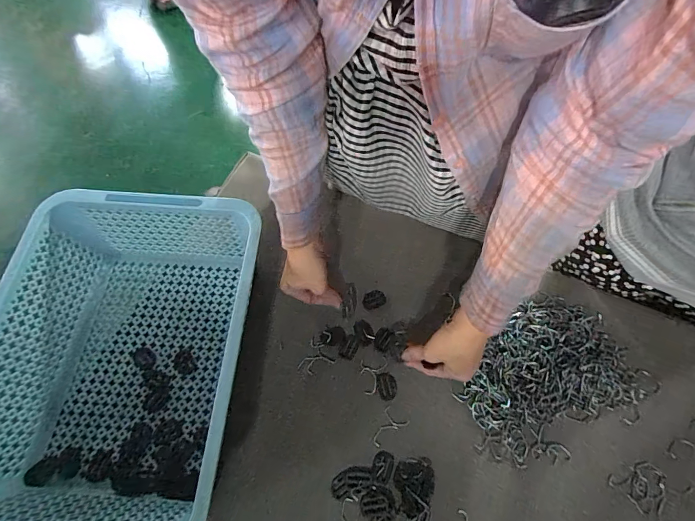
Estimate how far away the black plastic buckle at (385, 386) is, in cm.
50.3
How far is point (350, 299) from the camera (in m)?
0.547
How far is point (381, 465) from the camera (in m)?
0.460
